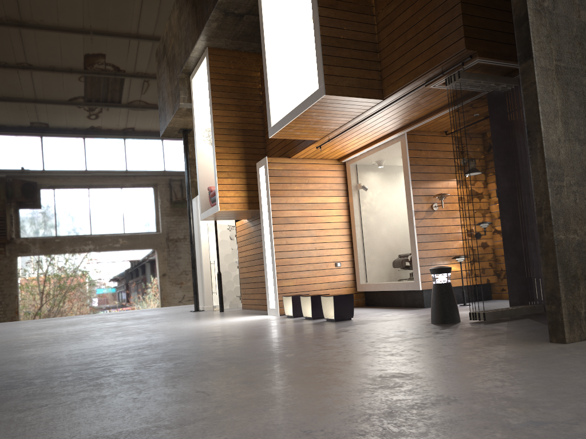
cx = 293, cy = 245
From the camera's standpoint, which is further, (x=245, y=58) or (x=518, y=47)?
(x=245, y=58)

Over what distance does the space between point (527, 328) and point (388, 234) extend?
5.65m

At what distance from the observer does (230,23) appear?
32.5ft

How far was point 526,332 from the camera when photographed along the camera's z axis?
482 cm

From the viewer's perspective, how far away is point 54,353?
6.28 m

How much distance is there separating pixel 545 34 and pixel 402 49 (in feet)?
8.60

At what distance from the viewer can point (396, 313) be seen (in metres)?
8.09

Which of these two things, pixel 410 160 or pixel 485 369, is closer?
pixel 485 369

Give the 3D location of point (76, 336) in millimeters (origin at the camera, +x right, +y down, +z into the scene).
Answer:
(-3692, 1567, 8663)

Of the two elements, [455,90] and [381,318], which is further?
[381,318]

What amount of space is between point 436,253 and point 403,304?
117 cm

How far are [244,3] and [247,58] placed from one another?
1953 mm

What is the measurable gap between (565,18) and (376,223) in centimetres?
635

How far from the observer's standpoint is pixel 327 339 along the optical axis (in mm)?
5513

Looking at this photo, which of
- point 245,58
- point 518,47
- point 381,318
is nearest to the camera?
point 518,47

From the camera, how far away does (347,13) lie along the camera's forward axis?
22.8 ft

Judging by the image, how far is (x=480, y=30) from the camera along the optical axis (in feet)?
18.9

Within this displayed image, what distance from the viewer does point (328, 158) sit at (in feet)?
33.7

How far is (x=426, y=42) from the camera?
6.20 meters

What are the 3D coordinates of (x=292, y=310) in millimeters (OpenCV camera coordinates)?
(-5, 1137, 8818)

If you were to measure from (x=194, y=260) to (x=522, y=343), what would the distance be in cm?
1084

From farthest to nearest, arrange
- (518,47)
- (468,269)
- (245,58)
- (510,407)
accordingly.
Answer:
(245,58)
(468,269)
(518,47)
(510,407)

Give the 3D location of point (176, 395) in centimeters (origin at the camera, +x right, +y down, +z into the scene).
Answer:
(-74, 97, 324)
